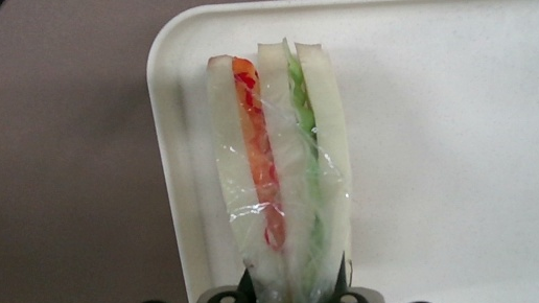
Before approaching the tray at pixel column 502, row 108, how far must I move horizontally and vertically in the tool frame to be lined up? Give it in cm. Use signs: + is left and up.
(-10.1, 6.0)
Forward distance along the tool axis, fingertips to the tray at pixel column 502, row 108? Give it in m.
0.054
